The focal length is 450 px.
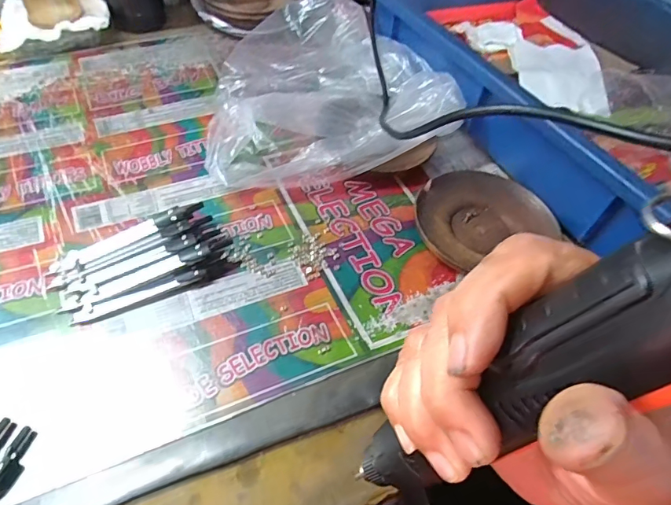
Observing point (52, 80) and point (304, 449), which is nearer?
point (304, 449)

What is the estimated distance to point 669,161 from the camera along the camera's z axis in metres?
0.485

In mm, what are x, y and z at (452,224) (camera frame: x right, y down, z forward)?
(99, -23, 391)

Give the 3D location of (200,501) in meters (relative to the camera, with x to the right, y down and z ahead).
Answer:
(-0.076, 0.141, 0.243)

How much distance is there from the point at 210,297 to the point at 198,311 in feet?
0.047

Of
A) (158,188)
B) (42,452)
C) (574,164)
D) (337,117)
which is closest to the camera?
(42,452)

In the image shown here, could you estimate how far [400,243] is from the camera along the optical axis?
377 millimetres

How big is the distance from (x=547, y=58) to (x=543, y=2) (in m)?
0.183

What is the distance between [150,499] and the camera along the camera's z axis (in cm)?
24.0

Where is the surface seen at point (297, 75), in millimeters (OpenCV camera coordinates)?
(-42, -193, 497)

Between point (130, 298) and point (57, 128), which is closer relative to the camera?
point (130, 298)

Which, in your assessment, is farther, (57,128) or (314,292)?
(57,128)

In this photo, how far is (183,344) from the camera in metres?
0.301

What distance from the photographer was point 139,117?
44.5cm

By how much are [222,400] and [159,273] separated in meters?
0.107

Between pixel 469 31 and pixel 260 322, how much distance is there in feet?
1.524

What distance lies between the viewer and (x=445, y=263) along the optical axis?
0.356m

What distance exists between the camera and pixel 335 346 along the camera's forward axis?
0.310 m

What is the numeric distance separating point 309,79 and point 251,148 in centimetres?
12.6

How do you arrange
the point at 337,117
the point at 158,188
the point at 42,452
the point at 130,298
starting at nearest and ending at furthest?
1. the point at 42,452
2. the point at 130,298
3. the point at 158,188
4. the point at 337,117

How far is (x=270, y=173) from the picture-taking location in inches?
16.07

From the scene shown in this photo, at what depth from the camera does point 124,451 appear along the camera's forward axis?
9.93 inches

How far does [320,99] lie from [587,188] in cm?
25.1
